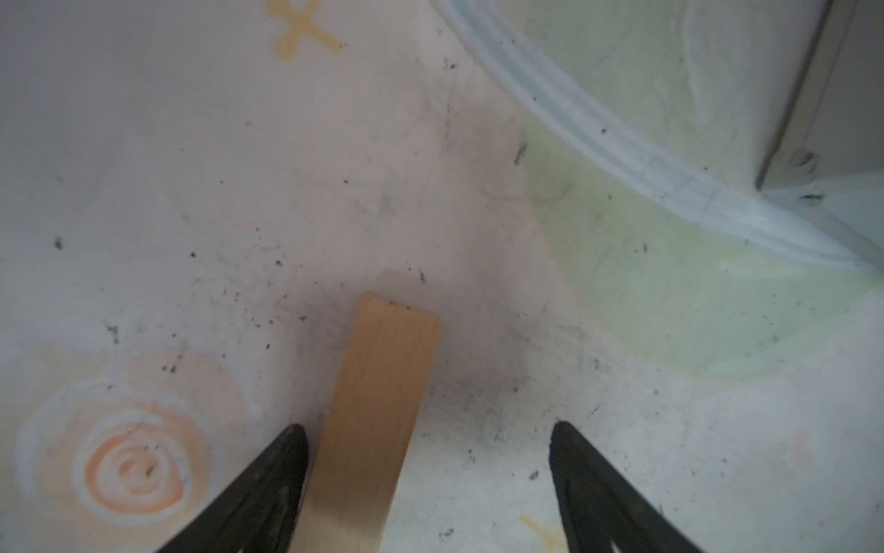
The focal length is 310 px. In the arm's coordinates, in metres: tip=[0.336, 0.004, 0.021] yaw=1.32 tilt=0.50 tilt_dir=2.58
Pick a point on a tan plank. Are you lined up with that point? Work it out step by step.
Tan plank: pixel (377, 406)
Spot straight below the gripper: (423, 427)
Offset right in the picture: about -0.015 m
Offset up in the picture: about 0.014 m
Picture right, in the arm's axes = (cos(yaw), sin(yaw)) = (cos(1.32), sin(1.32)) = (0.248, 0.969)
Picture up, in the arm's axes = (-sin(yaw), cos(yaw)) = (-0.969, 0.248)
Move = offset right * picture right + offset up * picture up = -0.015 * (0.248, 0.969) + 0.014 * (-0.969, 0.248) = (-0.017, -0.011) m
Target = tip + move = (0.336, 0.004) + (-0.017, -0.011) = (0.319, -0.007) m
Length of the move = sqrt((-0.017)^2 + (-0.011)^2) = 0.02025 m
Lined up (within 0.02 m)? 0.02025 >= 0.02, so no
